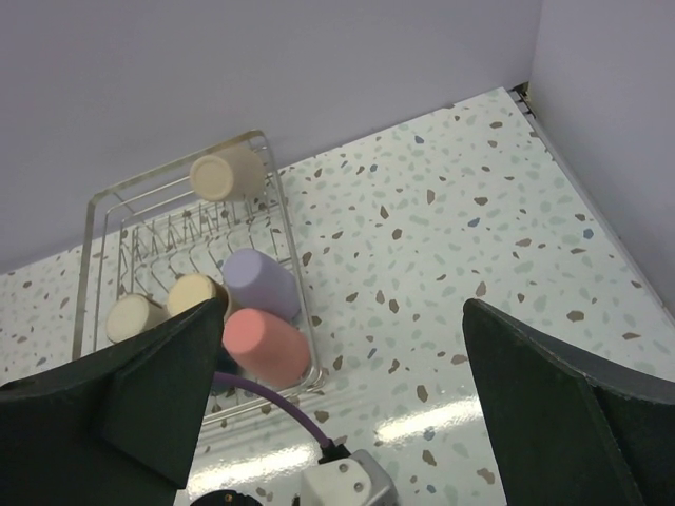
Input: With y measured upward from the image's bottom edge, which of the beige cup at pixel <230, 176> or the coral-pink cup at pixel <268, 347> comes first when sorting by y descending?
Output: the beige cup
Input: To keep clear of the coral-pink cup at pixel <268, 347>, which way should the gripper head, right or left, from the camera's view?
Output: right
